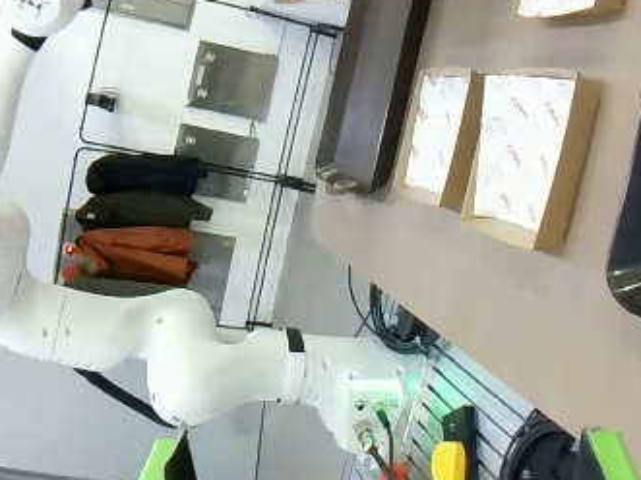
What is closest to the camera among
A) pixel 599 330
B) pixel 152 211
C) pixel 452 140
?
pixel 599 330

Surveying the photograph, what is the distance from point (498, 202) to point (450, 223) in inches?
4.70

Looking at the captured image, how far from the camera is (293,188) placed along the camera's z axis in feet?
14.233

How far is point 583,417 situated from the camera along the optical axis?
1.556 feet

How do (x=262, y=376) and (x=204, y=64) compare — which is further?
(x=204, y=64)

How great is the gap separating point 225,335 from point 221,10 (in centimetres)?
334.2

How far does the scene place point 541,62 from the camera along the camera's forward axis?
0.607 metres

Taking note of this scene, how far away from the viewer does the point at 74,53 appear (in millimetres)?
3779

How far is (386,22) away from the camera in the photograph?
1.009 meters

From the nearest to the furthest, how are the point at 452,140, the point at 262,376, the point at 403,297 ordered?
1. the point at 452,140
2. the point at 403,297
3. the point at 262,376

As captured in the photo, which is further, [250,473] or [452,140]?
[250,473]

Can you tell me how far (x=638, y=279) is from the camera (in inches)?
16.69

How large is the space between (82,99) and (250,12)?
1117mm

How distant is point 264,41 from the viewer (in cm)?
411.5

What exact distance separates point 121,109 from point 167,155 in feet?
1.272

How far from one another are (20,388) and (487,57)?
4096 mm

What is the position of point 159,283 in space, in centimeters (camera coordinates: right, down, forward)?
(-93.2, 24.9, 399.3)

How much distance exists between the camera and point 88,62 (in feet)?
12.517

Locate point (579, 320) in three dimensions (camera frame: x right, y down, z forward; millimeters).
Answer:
(195, 60, 501)

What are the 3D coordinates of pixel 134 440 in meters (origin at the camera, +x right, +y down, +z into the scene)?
(-1.222, 1.293, 4.345)

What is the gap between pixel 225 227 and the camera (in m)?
4.274

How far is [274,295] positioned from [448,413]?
11.724 ft

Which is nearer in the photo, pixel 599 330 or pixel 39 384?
pixel 599 330
